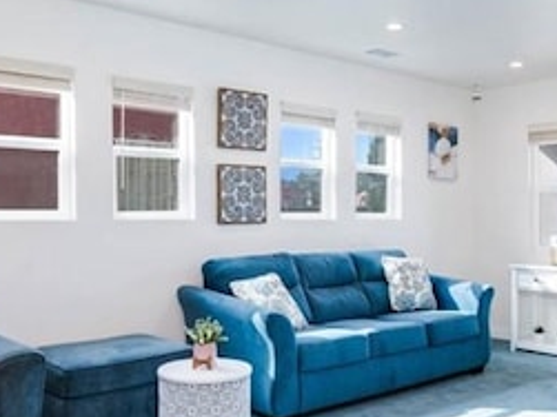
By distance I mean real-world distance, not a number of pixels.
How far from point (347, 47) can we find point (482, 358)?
2581mm

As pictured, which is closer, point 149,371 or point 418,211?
point 149,371

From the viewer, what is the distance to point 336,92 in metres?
5.56

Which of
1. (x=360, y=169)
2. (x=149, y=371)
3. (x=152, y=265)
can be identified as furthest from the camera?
(x=360, y=169)

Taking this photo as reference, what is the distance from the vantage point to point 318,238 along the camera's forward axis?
17.9ft

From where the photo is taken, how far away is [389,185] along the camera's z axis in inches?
239

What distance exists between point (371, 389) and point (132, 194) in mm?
1992

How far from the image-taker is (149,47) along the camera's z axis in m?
4.49

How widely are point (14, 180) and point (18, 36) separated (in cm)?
82

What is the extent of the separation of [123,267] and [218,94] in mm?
1366

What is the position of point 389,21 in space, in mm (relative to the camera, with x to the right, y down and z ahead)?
(735, -1230, 4413)

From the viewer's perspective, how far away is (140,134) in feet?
14.8

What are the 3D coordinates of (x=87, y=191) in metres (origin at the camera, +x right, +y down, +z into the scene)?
(-1.14, -0.10, 4.21)

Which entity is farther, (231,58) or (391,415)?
(231,58)

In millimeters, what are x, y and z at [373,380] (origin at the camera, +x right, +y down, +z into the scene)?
(626, 1110, 4374)

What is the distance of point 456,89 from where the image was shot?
6.58 meters

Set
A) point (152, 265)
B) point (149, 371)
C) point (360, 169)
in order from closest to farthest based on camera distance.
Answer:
point (149, 371), point (152, 265), point (360, 169)

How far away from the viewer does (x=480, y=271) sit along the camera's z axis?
6683mm

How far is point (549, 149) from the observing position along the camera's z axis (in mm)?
6227

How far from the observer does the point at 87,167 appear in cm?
420

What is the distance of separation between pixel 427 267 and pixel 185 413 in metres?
3.47

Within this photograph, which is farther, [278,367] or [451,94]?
[451,94]

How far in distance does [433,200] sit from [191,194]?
104 inches
